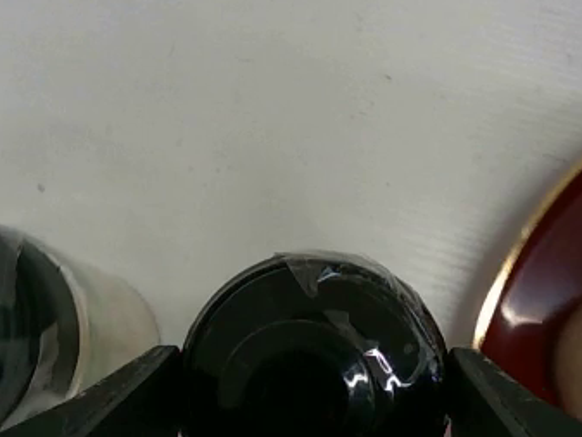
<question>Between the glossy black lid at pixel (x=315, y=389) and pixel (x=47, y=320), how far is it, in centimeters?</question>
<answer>7.2</answer>
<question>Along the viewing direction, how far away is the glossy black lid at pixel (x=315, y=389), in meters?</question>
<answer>0.122</answer>
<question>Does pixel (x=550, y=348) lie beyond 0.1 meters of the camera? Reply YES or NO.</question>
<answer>YES</answer>
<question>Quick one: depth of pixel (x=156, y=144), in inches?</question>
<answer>11.0</answer>
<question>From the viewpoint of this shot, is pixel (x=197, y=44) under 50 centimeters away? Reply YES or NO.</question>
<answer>YES</answer>
